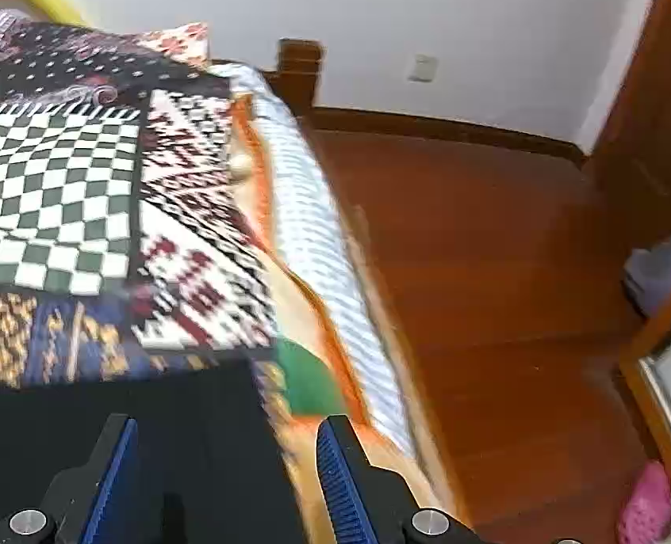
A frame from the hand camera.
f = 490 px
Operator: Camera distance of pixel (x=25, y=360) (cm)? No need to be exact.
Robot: Pixel (x=25, y=360) lies at roughly 20 cm from the camera.
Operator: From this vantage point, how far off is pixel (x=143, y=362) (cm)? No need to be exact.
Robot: Along the camera's viewing axis, pixel (x=143, y=362) is 22 cm out.
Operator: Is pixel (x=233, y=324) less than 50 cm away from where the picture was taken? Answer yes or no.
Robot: yes
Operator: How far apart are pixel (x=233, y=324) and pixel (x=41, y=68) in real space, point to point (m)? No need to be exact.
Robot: The estimated distance from pixel (x=41, y=68) to pixel (x=233, y=324) is 0.34 m.
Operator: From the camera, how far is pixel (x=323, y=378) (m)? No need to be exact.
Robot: Measured from the camera, pixel (x=323, y=378) is 0.25 m away.
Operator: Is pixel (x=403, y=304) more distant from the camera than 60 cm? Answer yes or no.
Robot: yes
